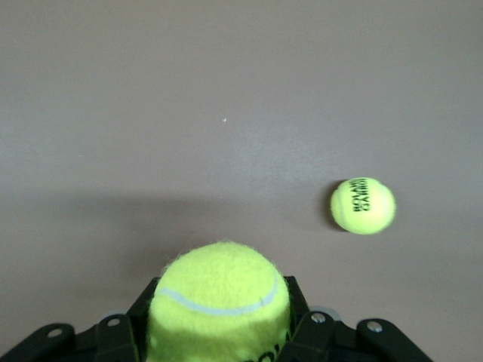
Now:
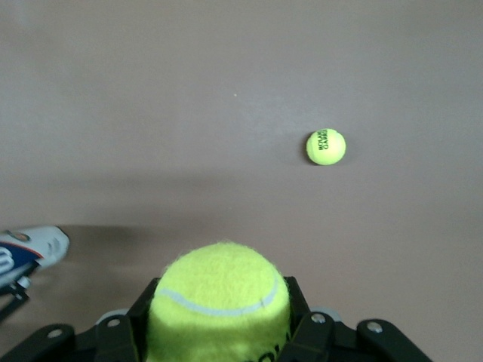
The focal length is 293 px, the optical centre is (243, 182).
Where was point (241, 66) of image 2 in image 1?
[236, 79]
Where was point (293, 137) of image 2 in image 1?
[309, 187]
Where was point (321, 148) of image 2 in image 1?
[357, 208]
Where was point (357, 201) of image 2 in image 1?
[405, 290]
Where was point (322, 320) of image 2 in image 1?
on the gripper
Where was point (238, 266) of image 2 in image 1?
moved
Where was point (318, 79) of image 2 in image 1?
[348, 104]
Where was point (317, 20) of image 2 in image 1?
[348, 22]
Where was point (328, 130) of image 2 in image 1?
[368, 181]
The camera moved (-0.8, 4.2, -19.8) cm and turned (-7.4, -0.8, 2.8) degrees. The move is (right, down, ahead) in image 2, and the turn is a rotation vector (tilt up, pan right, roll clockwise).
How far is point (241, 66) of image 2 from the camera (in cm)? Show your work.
Same point in image 1: (236, 79)
Lens distortion: small
With the camera's turn undone = (236, 79) rotated by (7.4, 0.8, -2.8) degrees = (234, 35)
Parallax in y = 35 - 66 = -31 px
Pixels from centre = 35 - 182 = -147 px
Depth = (focal length * move down - pixels from centre * move ahead) / parallax = (293 * 4.2 - (-147) * (-19.8)) / (-31) = (1230.6 - 2910.6) / (-31) = -1680 / (-31) = 54.2 cm
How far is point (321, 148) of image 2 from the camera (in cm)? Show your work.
Same point in image 1: (357, 208)
Lens distortion: small
With the camera's turn undone = (357, 208) rotated by (7.4, 0.8, -2.8) degrees = (362, 164)
Parallax in x = 362 - 321 = 41 px
Pixels from centre = 362 - 243 = 119 px
Depth = (focal length * move right - pixels from centre * move ahead) / parallax = (293 * (-0.8) - 119 * (-19.8)) / 41 = (-234.4 - (-2356.2)) / 41 = 2121.8 / 41 = 51.8 cm
